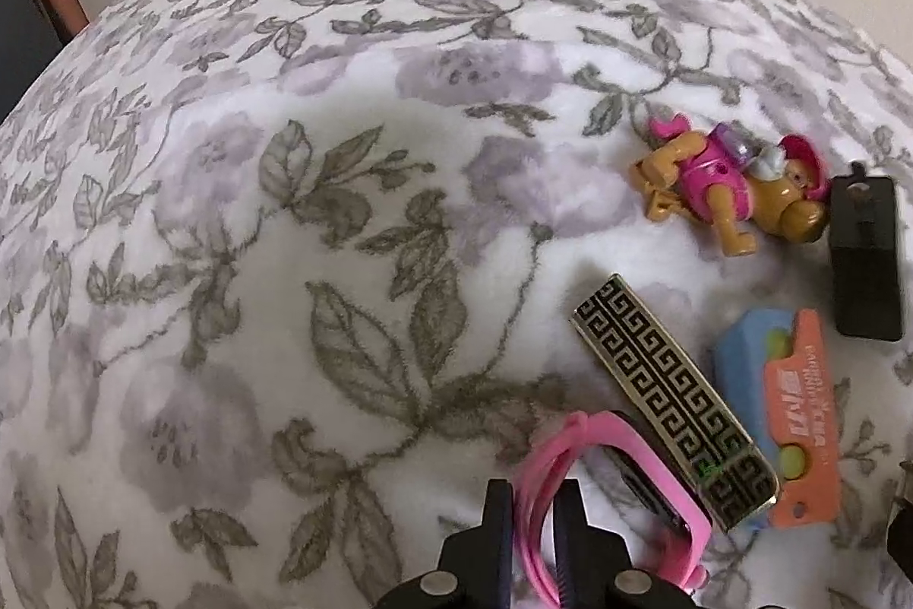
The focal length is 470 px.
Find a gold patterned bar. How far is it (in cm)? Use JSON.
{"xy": [716, 457], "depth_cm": 11.7}
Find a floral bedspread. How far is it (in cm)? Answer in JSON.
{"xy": [252, 286], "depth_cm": 14.6}
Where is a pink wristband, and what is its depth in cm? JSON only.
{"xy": [538, 477], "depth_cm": 11.3}
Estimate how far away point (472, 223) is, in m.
0.15
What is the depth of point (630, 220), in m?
0.16
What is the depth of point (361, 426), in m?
0.14
